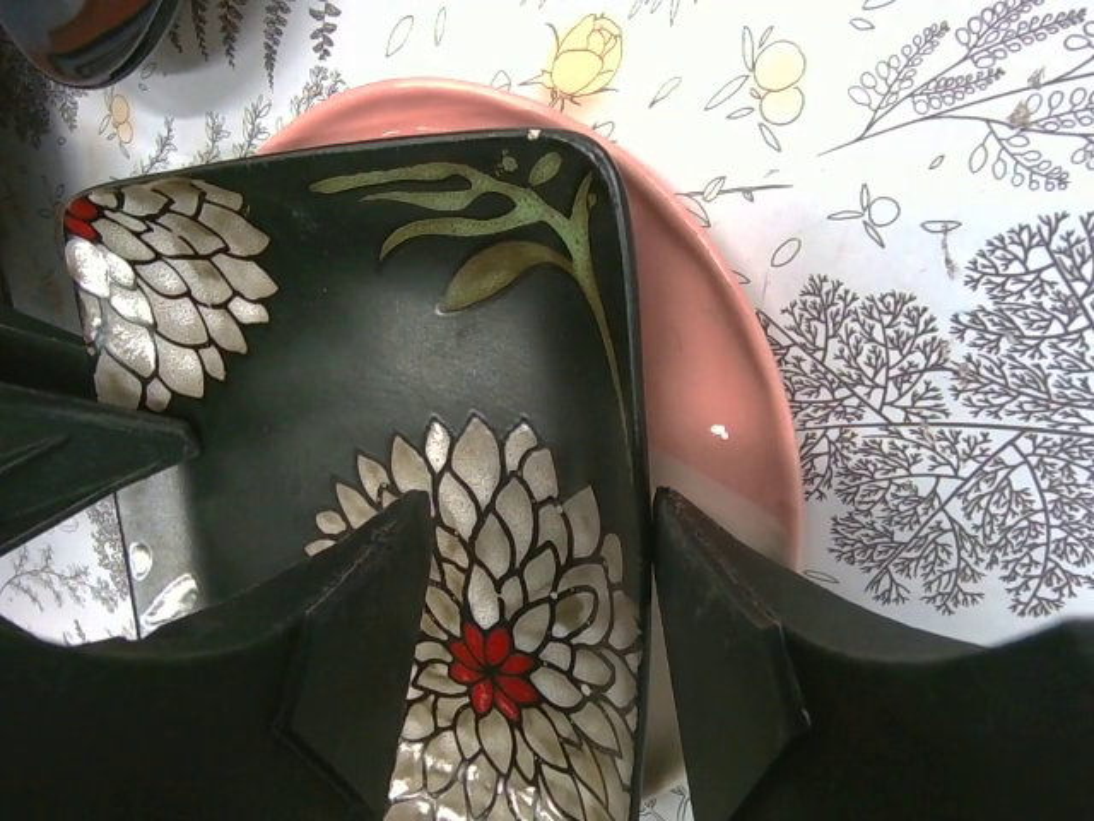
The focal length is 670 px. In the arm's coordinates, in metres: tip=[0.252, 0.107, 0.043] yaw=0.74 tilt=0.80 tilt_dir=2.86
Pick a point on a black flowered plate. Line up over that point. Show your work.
Black flowered plate: pixel (373, 320)
Going straight down, the gripper lands at: (562, 491)
Gap right in the image ≈ -0.056 m
Gap up in the image ≈ 0.038 m
Image right, in the arm's axes = (cos(yaw), sin(yaw)) = (cos(0.74), sin(0.74)) = (0.738, 0.674)
Image up, in the arm's axes = (-sin(yaw), cos(yaw)) = (-0.674, 0.738)
Move = gap right × image right + gap up × image up = -0.056 × (0.738, 0.674) + 0.038 × (-0.674, 0.738) = (-0.067, -0.010) m
Goal = tip + move = (0.252, 0.107) + (-0.067, -0.010) = (0.185, 0.097) m
Length of the move = √((-0.067)² + (-0.010)²) = 0.068 m
Already lined up (within 0.02 m)? 0.068 ≥ 0.02, so no
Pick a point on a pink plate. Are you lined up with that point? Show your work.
Pink plate: pixel (723, 445)
Going straight down, the gripper lands at: (562, 491)
Gap right in the image ≈ 0.033 m
Gap up in the image ≈ 0.011 m
Image right, in the arm's axes = (cos(yaw), sin(yaw)) = (cos(0.74), sin(0.74)) = (0.738, 0.674)
Image up, in the arm's axes = (-sin(yaw), cos(yaw)) = (-0.674, 0.738)
Move = gap right × image right + gap up × image up = 0.033 × (0.738, 0.674) + 0.011 × (-0.674, 0.738) = (0.017, 0.030) m
Goal = tip + move = (0.252, 0.107) + (0.017, 0.030) = (0.269, 0.137) m
Length of the move = √(0.017² + 0.030²) = 0.034 m
Lined up (within 0.02 m)? 0.034 ≥ 0.02, so no
